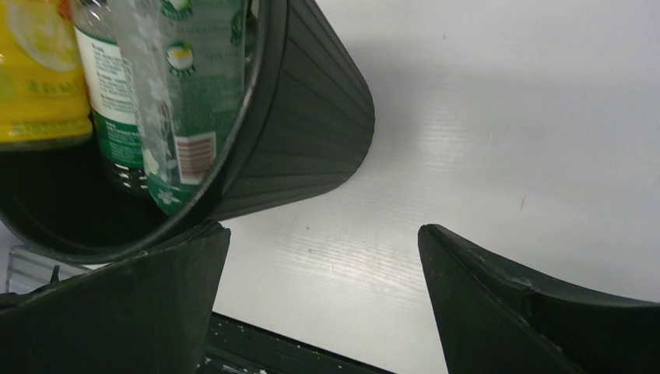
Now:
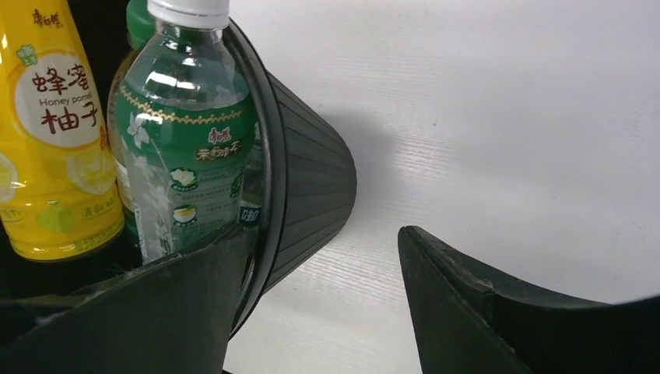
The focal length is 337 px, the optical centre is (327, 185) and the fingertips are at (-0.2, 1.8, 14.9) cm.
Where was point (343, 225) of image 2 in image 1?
[353, 173]
